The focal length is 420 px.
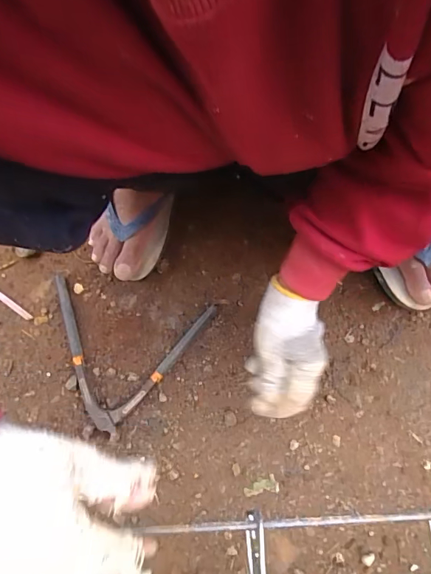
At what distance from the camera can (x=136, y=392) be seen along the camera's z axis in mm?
538

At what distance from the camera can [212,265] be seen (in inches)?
22.47

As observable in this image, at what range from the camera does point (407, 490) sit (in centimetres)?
53.2

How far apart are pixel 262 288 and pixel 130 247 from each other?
0.18 m

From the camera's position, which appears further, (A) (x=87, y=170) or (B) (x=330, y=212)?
(B) (x=330, y=212)

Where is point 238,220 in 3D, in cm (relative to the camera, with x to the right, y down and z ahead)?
(3.3, -9.3, 58.9)

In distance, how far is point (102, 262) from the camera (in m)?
0.54

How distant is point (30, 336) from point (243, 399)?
0.953 ft

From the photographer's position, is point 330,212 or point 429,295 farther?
point 429,295

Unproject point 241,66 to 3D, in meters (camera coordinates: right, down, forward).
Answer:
(0.012, -0.098, 0.186)

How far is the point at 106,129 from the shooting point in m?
0.23

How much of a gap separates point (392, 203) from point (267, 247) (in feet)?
0.90

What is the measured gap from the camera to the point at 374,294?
1.882 ft

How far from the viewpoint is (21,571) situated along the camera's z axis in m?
0.28

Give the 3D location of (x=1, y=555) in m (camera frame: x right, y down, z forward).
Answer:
(-0.138, 0.174, 0.271)

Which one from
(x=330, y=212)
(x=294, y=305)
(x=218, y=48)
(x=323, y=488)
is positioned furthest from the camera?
(x=323, y=488)

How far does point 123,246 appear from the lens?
0.53 meters

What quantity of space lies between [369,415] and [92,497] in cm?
39.4

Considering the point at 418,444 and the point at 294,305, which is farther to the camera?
the point at 418,444

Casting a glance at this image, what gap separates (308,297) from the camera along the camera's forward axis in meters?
0.41

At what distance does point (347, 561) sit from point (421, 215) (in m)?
0.44

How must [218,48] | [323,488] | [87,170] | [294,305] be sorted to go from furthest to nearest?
[323,488] → [294,305] → [87,170] → [218,48]

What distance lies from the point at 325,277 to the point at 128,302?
27.5 centimetres
